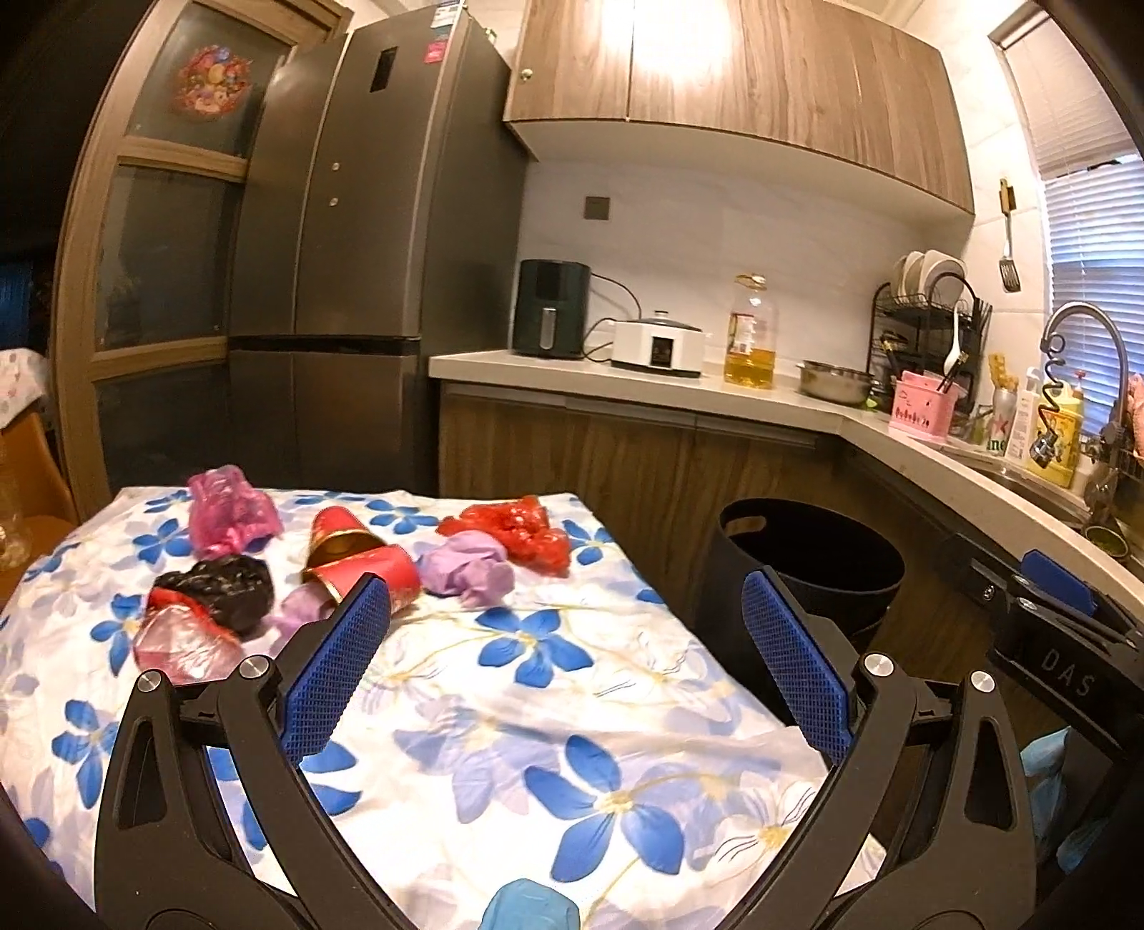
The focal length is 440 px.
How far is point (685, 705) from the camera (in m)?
0.279
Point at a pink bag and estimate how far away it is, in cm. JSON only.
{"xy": [232, 514], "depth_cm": 34.4}
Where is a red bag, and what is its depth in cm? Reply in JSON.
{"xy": [518, 524], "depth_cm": 47.2}
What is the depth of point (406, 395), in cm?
95.0
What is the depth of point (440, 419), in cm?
107.8
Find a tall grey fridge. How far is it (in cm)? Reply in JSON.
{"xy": [375, 250], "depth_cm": 84.8}
